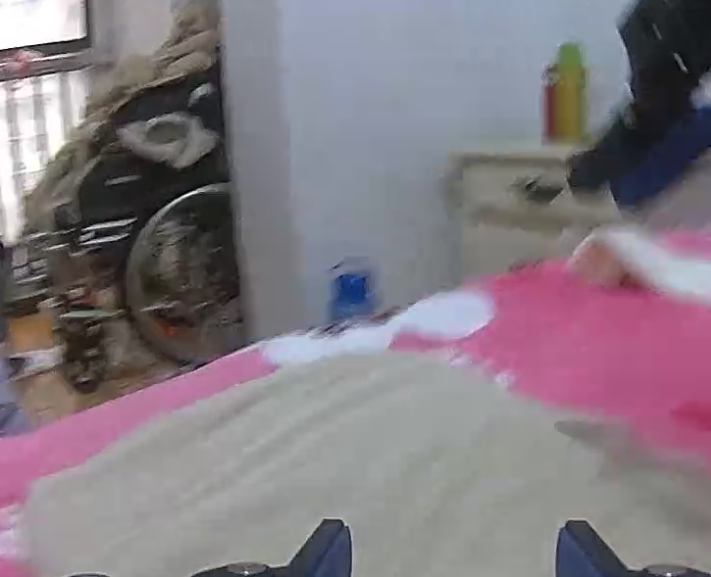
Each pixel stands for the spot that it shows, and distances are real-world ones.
Q1. Give me the direct distance from the spot at <12, 94> to the spot at <652, 55>. A rough figure will do.
A1. 118in.

Q2. how far away is the spot at <681, 251> from the camera in this shot
A rough figure will do.
A2. 32in.

Q3. Estimate depth: the spot at <12, 94>. A rough figure will do.
A3. 105in.

Q4. Who's closer to the camera, the spot at <423, 73> or the spot at <548, 389>?
A4. The spot at <548, 389>.

Q5. Work out how much farther the spot at <379, 197> lies from the camera than the spot at <706, 19> does. A rough figure will do.
A5. 61in.

Q6. please estimate depth for the spot at <652, 55>
A rough figure will do.
A6. 7in.

